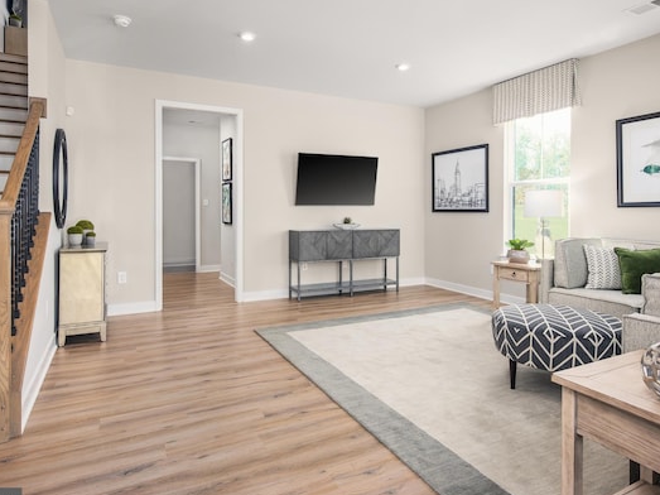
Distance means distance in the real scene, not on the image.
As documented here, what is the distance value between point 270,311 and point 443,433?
3.05 meters

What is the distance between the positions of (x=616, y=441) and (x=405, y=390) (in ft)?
5.40

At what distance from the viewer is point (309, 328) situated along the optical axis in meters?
4.20

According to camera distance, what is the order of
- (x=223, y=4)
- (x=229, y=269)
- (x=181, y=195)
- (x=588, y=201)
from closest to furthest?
1. (x=223, y=4)
2. (x=588, y=201)
3. (x=229, y=269)
4. (x=181, y=195)

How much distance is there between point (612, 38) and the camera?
3955 millimetres

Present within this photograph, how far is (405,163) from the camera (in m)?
6.62

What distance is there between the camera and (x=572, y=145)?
4.61 m

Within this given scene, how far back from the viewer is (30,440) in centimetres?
218

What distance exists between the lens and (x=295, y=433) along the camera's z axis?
2237mm

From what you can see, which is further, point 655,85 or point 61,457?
point 655,85

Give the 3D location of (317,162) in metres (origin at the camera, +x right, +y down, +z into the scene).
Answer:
(-0.16, -1.09, 5.77)

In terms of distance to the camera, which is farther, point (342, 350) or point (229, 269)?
point (229, 269)

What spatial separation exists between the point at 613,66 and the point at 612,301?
7.74 ft

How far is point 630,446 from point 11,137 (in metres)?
4.65

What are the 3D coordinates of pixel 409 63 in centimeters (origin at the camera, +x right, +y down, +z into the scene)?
(83, -191, 468)

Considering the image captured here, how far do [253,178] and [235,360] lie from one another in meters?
2.78

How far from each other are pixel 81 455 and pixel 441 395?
1870 mm

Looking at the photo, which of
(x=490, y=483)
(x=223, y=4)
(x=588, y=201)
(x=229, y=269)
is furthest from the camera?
(x=229, y=269)

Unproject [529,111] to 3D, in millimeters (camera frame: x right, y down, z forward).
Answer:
(2182, -1484, 4903)

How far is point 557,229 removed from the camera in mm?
4877

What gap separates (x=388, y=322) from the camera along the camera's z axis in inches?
173

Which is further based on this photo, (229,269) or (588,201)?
(229,269)

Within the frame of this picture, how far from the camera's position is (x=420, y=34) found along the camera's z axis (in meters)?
3.92
